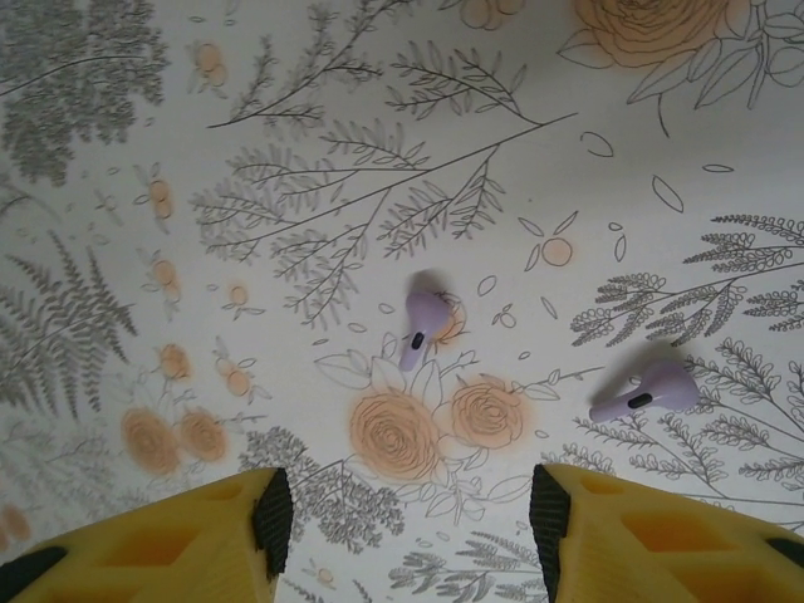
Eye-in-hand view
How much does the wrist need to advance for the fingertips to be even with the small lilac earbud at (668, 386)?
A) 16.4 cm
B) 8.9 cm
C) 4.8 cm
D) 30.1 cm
C
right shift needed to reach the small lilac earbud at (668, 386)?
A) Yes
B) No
A
